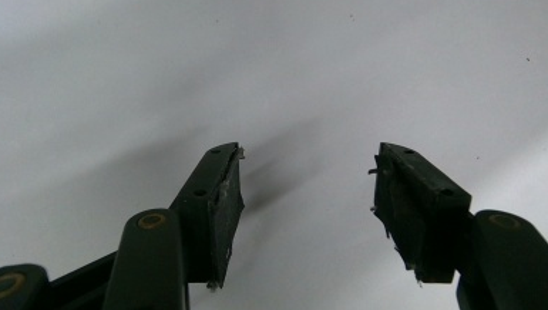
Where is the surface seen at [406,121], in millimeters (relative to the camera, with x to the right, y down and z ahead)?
(69, -17, 158)

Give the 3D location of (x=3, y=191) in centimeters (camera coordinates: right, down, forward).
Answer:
(-10.3, 1.4, 12.0)

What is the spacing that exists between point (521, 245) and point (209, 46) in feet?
0.42

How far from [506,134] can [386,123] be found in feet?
0.26

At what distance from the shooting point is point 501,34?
0.17m

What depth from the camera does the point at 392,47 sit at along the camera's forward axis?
157 millimetres

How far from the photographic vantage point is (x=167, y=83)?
13.4 centimetres

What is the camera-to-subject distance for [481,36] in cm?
16.9

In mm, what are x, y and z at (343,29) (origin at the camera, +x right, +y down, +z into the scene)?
(35, -63, 152)

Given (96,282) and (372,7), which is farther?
(372,7)

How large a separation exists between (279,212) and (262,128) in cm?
3.9

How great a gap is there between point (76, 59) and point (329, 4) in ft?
0.38

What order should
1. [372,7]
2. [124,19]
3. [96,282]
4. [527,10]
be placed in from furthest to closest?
[527,10]
[372,7]
[124,19]
[96,282]

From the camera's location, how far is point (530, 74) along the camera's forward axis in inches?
6.93

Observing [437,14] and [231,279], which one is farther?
[437,14]

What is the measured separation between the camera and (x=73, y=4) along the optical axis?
126mm

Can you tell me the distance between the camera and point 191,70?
13.6 centimetres

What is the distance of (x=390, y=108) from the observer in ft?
0.51

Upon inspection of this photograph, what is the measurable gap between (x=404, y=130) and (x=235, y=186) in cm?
10.2

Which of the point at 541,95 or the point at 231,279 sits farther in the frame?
the point at 541,95

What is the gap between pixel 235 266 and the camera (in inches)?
5.44

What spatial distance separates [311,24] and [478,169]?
0.12 metres

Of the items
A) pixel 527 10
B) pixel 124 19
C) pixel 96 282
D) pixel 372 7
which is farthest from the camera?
pixel 527 10
